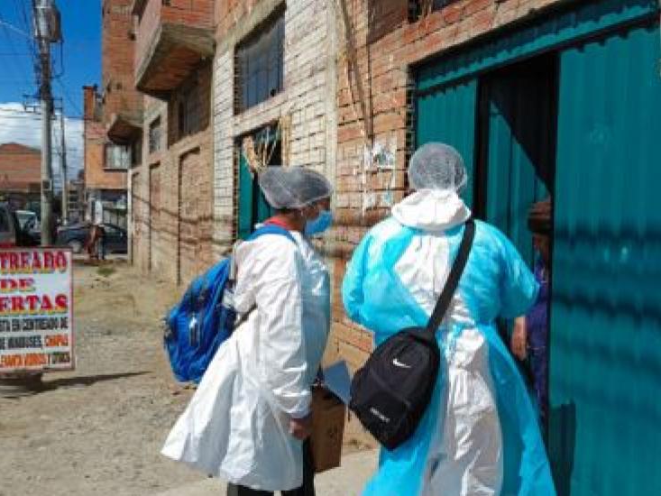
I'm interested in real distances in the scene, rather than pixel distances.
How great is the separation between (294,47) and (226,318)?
4.58 m

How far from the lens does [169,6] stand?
1110 centimetres

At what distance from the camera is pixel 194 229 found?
13.0 meters

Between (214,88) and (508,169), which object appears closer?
(508,169)

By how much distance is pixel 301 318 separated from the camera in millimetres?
2829

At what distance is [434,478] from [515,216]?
232 centimetres

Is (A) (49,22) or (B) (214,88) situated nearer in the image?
(B) (214,88)

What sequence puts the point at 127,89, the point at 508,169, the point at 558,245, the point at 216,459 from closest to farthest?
1. the point at 216,459
2. the point at 558,245
3. the point at 508,169
4. the point at 127,89

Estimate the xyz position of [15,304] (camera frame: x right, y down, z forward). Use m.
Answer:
(-2.87, 0.51, 6.90)

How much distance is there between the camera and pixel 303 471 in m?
3.13

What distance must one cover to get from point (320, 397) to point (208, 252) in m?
8.57

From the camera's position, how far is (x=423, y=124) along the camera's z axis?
17.0 ft

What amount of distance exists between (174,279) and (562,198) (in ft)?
40.3

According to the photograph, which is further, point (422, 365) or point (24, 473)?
point (24, 473)

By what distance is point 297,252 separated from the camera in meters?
2.88

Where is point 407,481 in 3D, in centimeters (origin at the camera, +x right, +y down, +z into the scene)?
(28, 84, 264)

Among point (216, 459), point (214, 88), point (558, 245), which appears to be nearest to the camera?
point (216, 459)

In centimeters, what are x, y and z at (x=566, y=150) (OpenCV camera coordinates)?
(119, -49, 362)

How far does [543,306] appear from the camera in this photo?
3.79m

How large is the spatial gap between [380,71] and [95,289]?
41.1ft

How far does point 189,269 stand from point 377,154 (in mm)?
8515

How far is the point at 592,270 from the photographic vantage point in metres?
3.42

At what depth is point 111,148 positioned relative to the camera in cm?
4897
